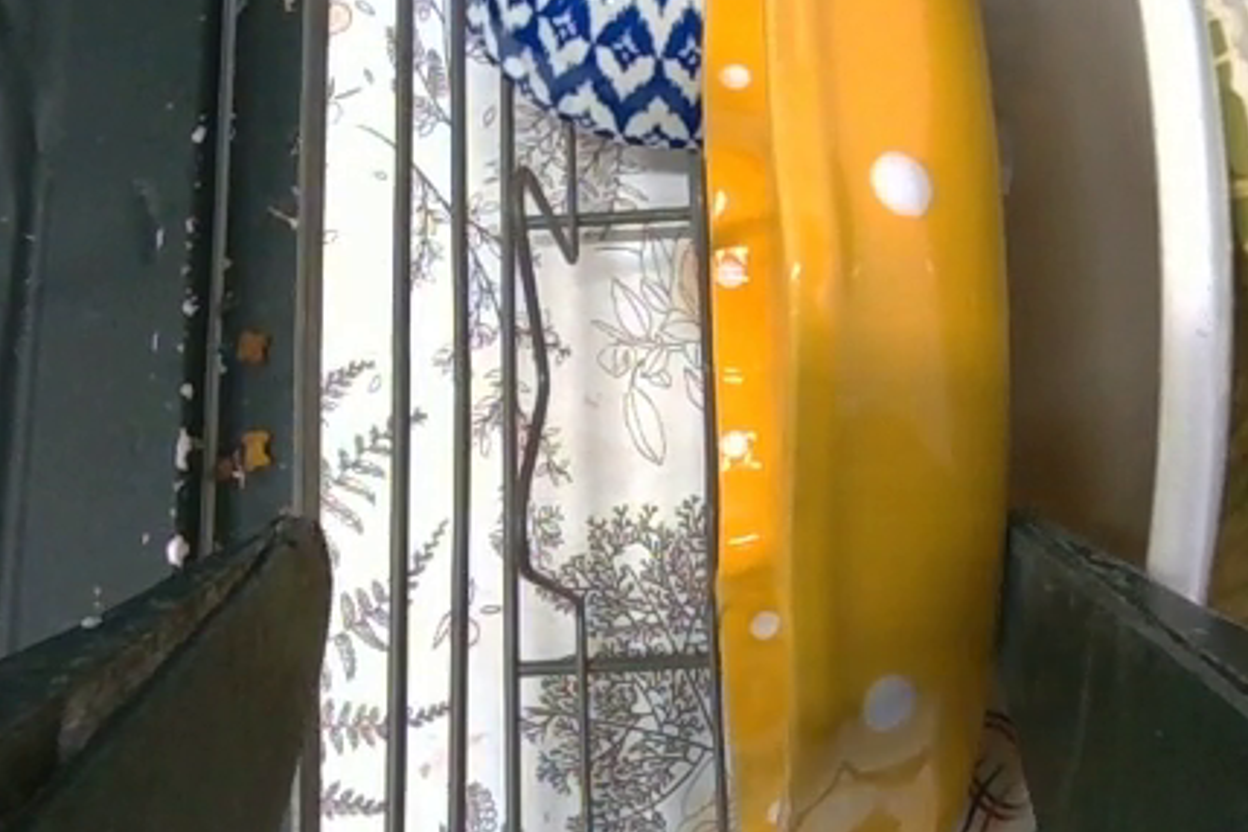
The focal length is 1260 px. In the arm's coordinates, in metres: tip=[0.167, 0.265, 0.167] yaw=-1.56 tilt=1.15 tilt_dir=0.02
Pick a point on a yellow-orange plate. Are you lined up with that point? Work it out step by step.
Yellow-orange plate: at (859, 298)
Where the gripper would land if lowered vertically: (678, 645)
Error right in the picture ≈ 0.021 m
Error up in the picture ≈ 0.018 m
Picture right, in the arm's axes = (cos(yaw), sin(yaw)) = (cos(-1.56), sin(-1.56)) = (0.011, -1.000)
Picture up, in the arm's axes = (-sin(yaw), cos(yaw)) = (1.000, 0.011)
Move = error right · picture right + error up · picture up = 0.021 · (0.011, -1.000) + 0.018 · (1.000, 0.011) = (0.018, -0.021) m
Target = tip + move = (0.167, 0.265) + (0.018, -0.021) = (0.185, 0.244) m
Distance to move = √(0.018² + (-0.021)²) = 0.028 m
Lined up (within 0.02 m)? 0.028 ≥ 0.02, so no
